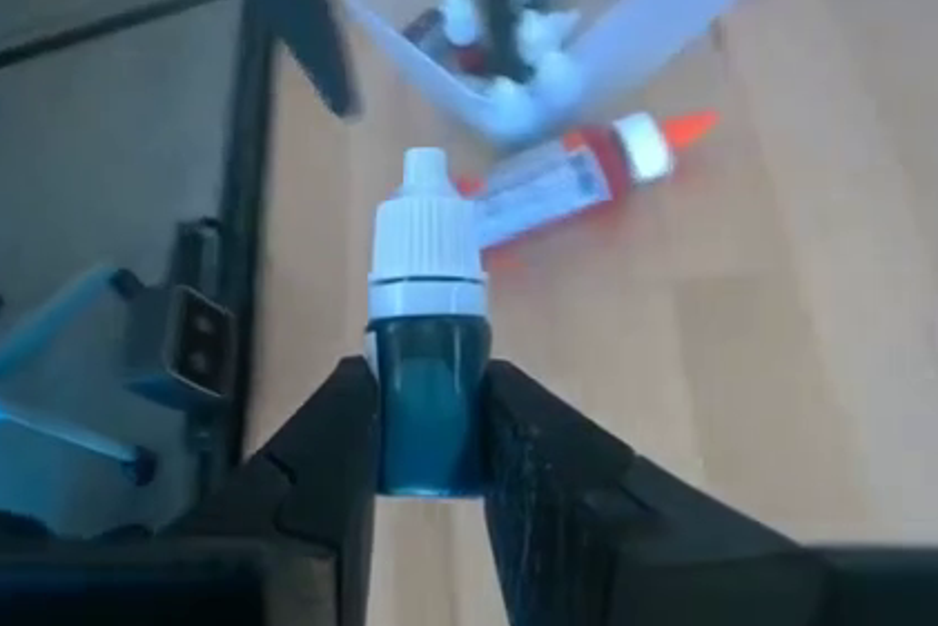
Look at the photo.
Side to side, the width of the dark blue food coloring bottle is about 0.7 in.
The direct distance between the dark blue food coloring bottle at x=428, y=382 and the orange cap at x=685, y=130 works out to 9.6 in.
